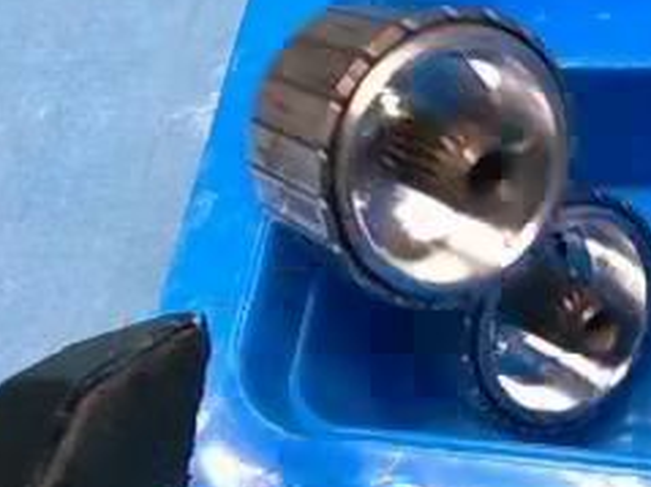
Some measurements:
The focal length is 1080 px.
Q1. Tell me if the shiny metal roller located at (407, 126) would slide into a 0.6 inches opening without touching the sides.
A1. No.

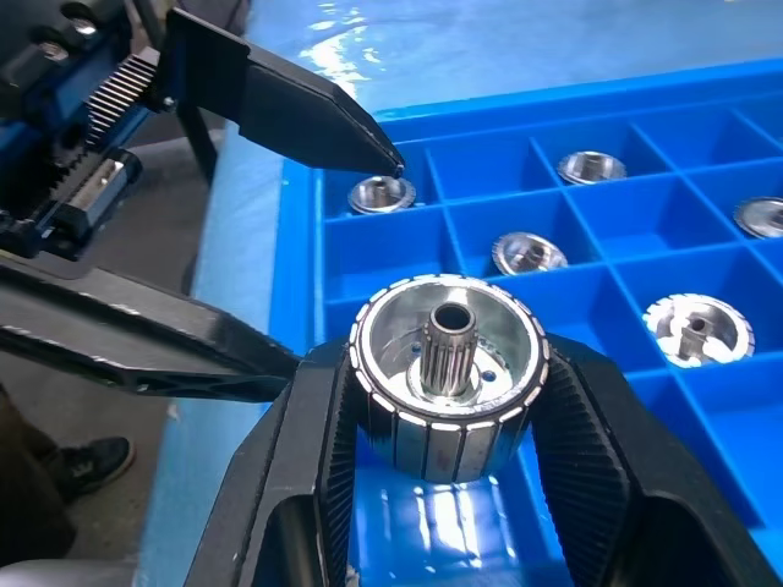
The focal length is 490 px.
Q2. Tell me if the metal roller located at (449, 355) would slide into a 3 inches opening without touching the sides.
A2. Yes.

